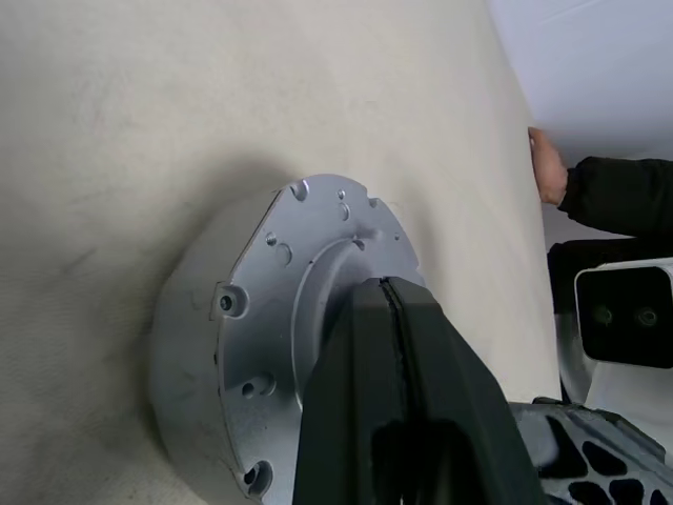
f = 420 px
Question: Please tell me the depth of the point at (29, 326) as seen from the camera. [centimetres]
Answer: approx. 7.4cm

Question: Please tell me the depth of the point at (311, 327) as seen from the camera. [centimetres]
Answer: approx. 9.4cm

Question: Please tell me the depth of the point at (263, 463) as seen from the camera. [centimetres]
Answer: approx. 8.3cm

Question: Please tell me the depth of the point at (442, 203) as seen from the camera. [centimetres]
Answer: approx. 27.3cm

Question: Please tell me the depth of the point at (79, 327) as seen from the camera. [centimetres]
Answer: approx. 8.1cm

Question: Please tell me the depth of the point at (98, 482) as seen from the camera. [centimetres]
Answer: approx. 8.0cm

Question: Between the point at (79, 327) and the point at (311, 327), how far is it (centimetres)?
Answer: approx. 4.7cm

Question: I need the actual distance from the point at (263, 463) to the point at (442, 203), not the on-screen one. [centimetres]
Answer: approx. 22.1cm

